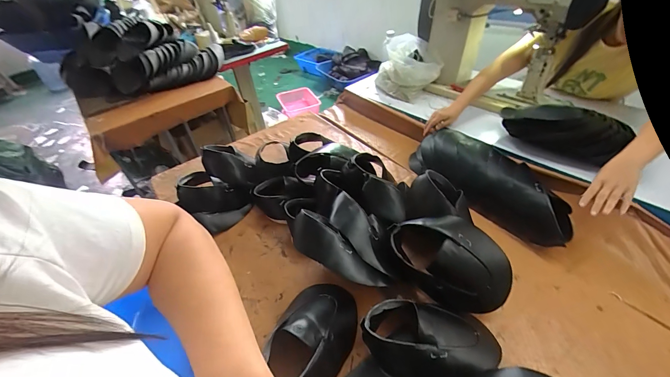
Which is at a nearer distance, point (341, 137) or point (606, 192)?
point (606, 192)

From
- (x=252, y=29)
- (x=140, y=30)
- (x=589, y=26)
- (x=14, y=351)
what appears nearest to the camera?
(x=14, y=351)

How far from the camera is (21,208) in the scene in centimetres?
20.2

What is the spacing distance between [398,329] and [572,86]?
3.558 feet

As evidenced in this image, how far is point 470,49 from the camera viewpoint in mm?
1159

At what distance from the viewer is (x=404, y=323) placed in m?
0.60

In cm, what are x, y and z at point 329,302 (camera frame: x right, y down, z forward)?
(-1.3, 24.1, 64.7)

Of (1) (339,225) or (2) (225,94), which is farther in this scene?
(2) (225,94)

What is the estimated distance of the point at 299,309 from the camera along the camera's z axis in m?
0.62

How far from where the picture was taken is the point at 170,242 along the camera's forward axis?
322mm

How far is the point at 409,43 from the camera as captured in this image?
123.8 centimetres

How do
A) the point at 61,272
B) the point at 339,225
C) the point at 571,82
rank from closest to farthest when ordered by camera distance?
the point at 61,272, the point at 339,225, the point at 571,82

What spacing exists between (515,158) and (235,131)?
1598mm

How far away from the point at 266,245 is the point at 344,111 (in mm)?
784

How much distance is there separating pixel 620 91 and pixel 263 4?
1981mm

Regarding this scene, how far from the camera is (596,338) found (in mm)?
573

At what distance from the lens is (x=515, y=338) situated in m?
0.59

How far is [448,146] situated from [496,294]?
46.9 centimetres

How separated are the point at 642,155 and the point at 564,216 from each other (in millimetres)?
219

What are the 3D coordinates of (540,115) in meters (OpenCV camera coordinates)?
(0.623, -0.221, 0.927)

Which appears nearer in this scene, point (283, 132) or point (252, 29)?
point (283, 132)

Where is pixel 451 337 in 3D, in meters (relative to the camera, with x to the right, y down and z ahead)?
(0.204, 0.263, 0.539)

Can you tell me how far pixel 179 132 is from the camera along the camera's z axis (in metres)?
1.78
